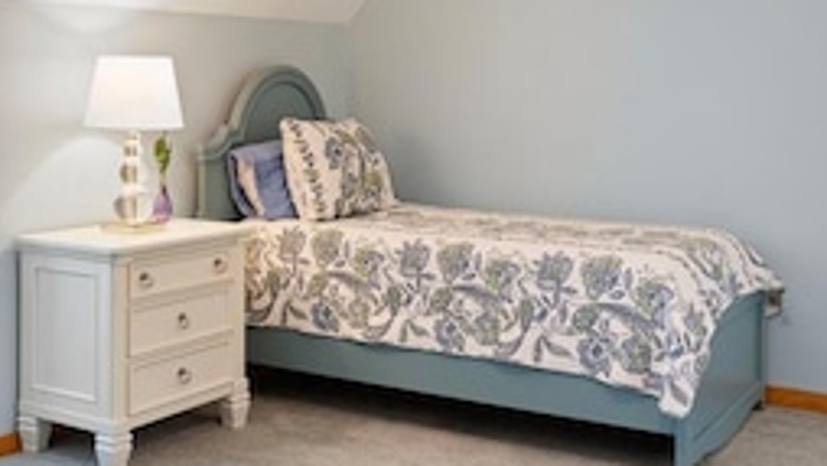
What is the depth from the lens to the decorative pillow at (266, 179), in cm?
477.0
